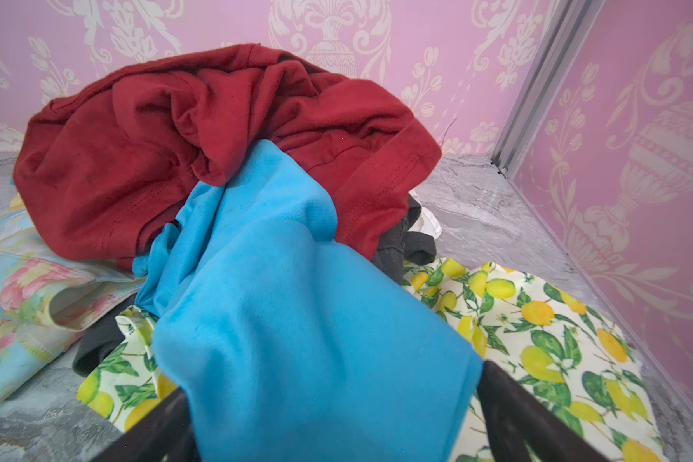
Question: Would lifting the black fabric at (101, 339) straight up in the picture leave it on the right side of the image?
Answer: no

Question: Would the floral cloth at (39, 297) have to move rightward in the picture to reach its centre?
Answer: yes

